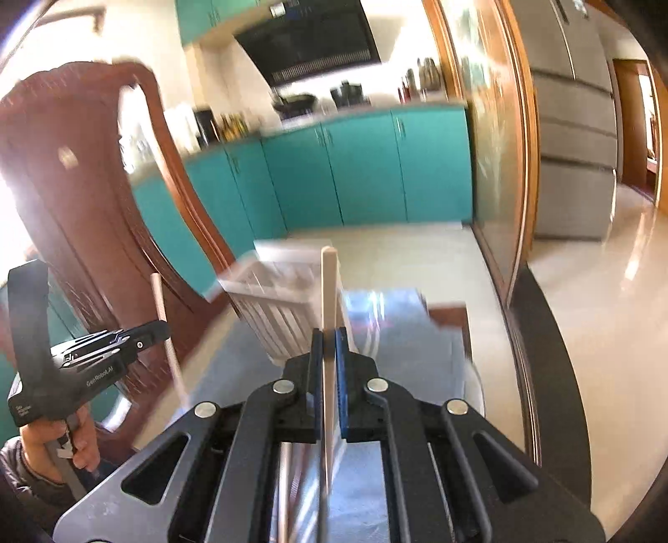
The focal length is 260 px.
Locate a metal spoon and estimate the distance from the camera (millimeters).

No metal spoon in view, so I can't say.

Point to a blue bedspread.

I can't see the blue bedspread here.

